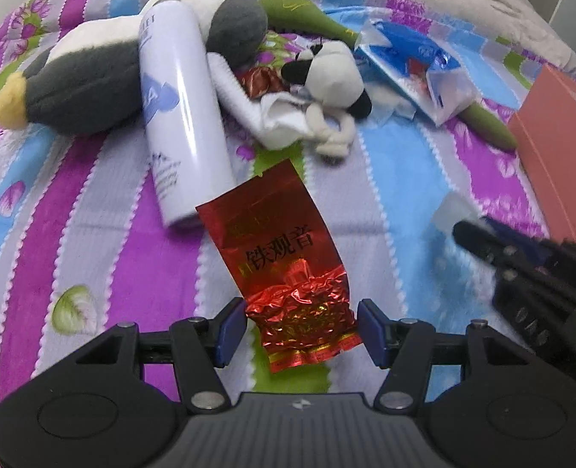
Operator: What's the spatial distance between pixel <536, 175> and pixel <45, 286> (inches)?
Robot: 19.8 inches
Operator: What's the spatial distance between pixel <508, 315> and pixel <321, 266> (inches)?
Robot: 4.0 inches
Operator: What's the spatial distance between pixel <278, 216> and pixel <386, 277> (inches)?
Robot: 4.5 inches
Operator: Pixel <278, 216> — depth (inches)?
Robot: 5.7 inches
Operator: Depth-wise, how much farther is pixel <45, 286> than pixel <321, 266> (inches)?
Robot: 1.7 inches
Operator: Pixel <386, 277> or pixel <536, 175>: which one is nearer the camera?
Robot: Pixel <386, 277>
